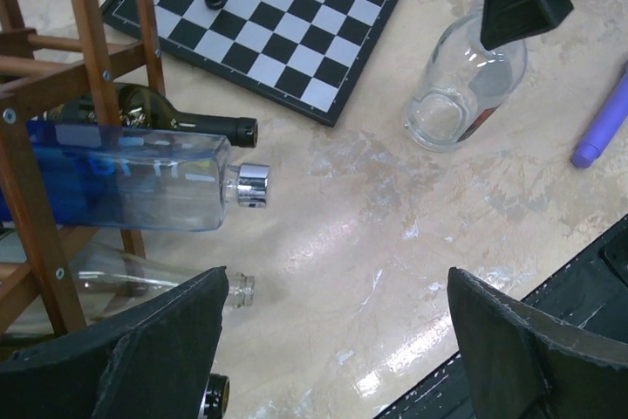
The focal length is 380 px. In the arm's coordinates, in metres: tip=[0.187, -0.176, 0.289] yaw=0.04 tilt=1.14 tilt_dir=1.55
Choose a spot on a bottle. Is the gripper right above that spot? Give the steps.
Bottle: pixel (142, 179)
Where the gripper would land: (315, 307)
Gap right in the image ≈ -0.126 m
Gap up in the image ≈ 0.075 m
Image right, in the arm's axes = (cos(yaw), sin(yaw)) = (cos(0.04), sin(0.04)) = (0.999, 0.040)
Image up, in the arm's axes = (-sin(yaw), cos(yaw)) = (-0.040, 0.999)
Move = gap right · image right + gap up · image up = -0.126 · (0.999, 0.040) + 0.075 · (-0.040, 0.999) = (-0.129, 0.070) m
New position = tip + move = (0.187, -0.176) + (-0.129, 0.070) = (0.058, -0.106) m
Distance to move = √((-0.129)² + 0.070²) = 0.147 m
Lined up (within 0.02 m)? 0.147 ≥ 0.02, so no
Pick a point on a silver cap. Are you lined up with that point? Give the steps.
Silver cap: pixel (252, 181)
Where the gripper would land: (315, 307)
Gap right in the image ≈ -0.054 m
Gap up in the image ≈ 0.083 m
Image right, in the arm's axes = (cos(yaw), sin(yaw)) = (cos(0.04), sin(0.04)) = (0.999, 0.040)
Image up, in the arm's axes = (-sin(yaw), cos(yaw)) = (-0.040, 0.999)
Move = gap right · image right + gap up · image up = -0.054 · (0.999, 0.040) + 0.083 · (-0.040, 0.999) = (-0.057, 0.081) m
New position = tip + move = (0.187, -0.176) + (-0.057, 0.081) = (0.130, -0.095) m
Distance to move = √((-0.057)² + 0.081²) = 0.099 m
Lined up (within 0.02 m)? 0.099 ≥ 0.02, so no
